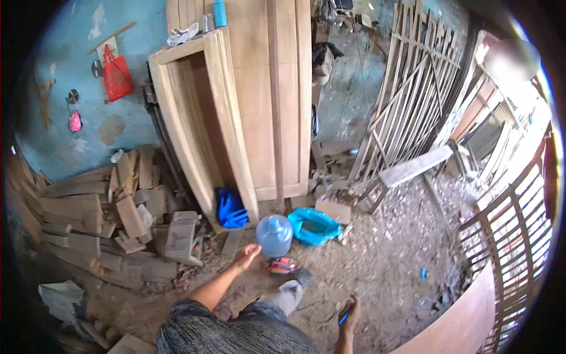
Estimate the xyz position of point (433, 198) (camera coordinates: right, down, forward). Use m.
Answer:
(2.125, 0.270, 1.859)

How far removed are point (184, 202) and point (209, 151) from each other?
2.087ft

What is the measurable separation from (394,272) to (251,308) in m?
1.44

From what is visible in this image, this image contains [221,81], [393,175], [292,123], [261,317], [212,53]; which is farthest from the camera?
[393,175]

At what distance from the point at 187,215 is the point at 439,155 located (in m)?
3.03

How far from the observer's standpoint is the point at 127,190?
1226 millimetres

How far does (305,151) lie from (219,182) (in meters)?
0.82

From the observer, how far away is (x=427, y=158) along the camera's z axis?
171.4 centimetres

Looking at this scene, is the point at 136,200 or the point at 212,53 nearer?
the point at 212,53

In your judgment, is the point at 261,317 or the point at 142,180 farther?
the point at 142,180

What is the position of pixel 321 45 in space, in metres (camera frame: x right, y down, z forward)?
(0.269, -0.893, 0.942)

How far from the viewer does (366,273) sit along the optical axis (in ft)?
4.39

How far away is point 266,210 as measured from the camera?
1.73 m

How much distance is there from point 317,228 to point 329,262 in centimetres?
32.6

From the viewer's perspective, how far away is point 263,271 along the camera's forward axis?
4.512ft

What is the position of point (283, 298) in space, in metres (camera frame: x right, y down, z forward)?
(0.012, 0.522, 0.671)

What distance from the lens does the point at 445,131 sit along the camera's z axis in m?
1.72

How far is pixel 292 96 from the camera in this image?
112.7cm

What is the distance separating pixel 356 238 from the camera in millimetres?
1570

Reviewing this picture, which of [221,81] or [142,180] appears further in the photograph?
[142,180]

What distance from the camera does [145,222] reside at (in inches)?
49.80

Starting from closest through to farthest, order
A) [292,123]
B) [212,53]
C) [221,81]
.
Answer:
[212,53] → [221,81] → [292,123]

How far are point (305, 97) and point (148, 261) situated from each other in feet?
6.32
